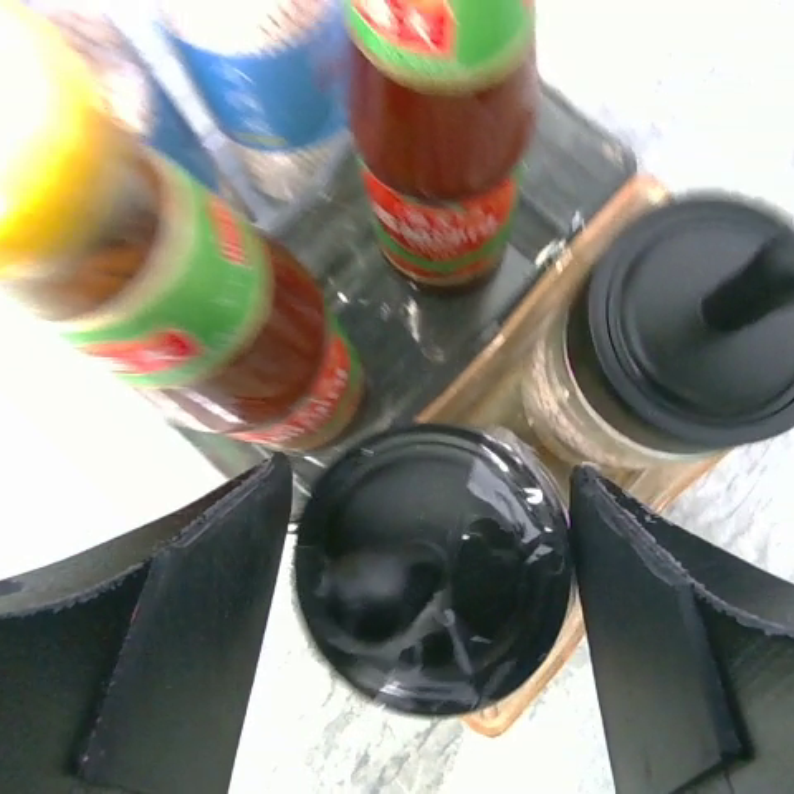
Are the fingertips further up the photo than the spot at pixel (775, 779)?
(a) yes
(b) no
a
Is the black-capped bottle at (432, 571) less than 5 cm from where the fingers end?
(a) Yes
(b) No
a
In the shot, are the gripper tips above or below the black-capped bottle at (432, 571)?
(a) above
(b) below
a
